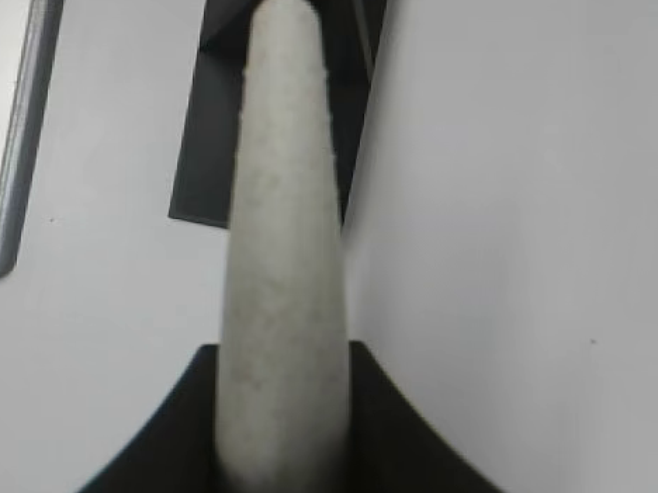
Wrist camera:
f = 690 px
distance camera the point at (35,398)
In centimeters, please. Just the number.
30.1
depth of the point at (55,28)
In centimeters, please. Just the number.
29.1
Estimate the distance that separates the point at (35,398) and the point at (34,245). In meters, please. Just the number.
0.068
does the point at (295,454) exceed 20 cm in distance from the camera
No
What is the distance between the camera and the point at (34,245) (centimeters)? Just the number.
29.7
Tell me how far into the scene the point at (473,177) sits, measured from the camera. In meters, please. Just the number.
0.319
